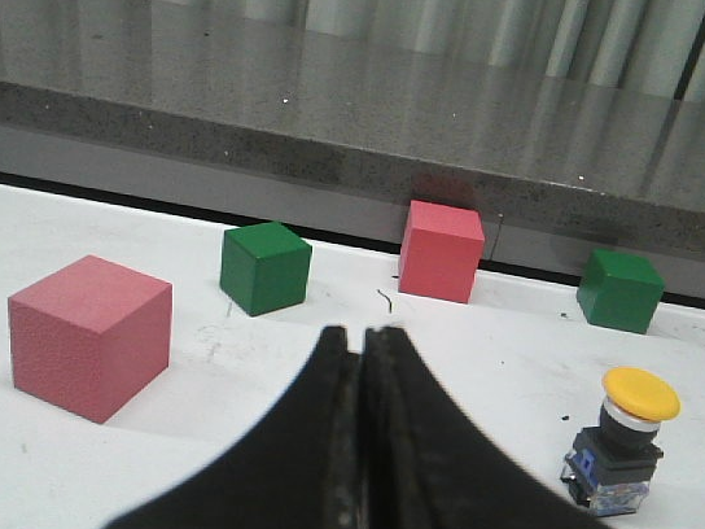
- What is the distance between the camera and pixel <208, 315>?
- about 45.6 centimeters
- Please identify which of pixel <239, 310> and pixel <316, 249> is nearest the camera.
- pixel <239, 310>
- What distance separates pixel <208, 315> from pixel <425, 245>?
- about 17.5 centimeters
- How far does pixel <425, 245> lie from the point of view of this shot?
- about 50.5 centimeters
